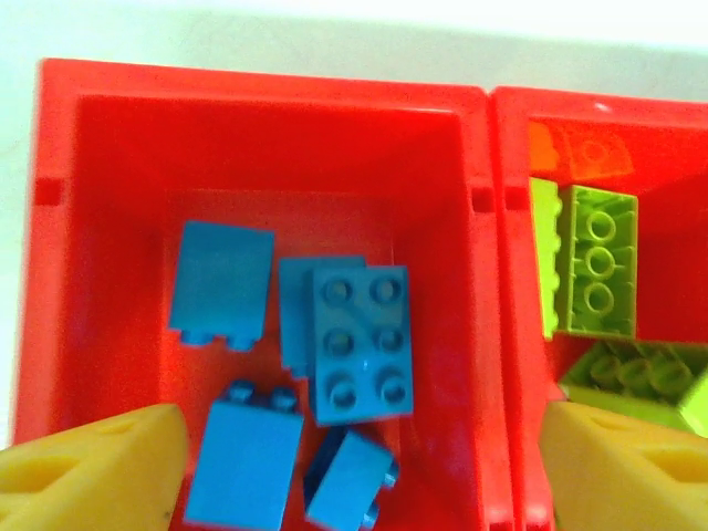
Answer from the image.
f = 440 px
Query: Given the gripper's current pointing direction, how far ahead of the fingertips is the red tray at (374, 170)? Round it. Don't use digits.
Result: Four inches.
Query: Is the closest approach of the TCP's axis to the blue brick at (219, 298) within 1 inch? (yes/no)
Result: No.
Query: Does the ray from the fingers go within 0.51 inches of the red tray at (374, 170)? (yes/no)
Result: No.
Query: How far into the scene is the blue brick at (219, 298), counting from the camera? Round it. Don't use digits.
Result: Six inches.
